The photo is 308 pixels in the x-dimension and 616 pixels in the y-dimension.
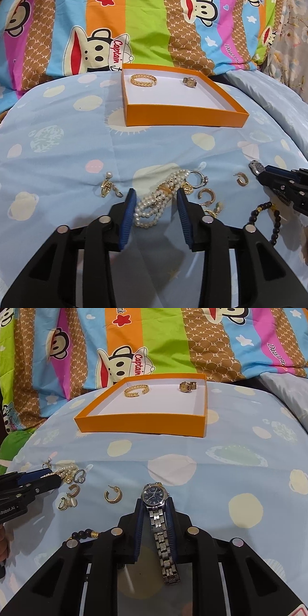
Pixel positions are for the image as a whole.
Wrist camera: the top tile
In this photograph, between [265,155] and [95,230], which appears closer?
[95,230]

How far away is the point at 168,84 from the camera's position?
29.7cm

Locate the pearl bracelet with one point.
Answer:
(156,203)

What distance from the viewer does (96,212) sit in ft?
0.359

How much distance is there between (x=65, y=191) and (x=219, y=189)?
6.07 inches

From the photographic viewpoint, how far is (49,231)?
0.087 metres

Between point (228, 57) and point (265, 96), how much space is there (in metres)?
0.258

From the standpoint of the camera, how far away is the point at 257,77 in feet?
1.716

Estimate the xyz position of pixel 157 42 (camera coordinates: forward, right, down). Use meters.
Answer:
(0.378, 0.012, -0.367)

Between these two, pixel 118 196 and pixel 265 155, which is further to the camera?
pixel 265 155

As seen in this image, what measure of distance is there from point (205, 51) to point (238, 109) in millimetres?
360

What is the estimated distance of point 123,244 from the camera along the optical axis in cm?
6.8

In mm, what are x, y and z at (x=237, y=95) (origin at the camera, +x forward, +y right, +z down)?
(350, 242, -170)

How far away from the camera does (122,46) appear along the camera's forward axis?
1.151 ft

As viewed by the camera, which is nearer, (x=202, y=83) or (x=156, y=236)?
(x=156, y=236)

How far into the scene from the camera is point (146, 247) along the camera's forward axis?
0.097 meters

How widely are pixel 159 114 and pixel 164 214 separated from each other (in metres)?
0.117

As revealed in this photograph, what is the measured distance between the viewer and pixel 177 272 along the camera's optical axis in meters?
0.085
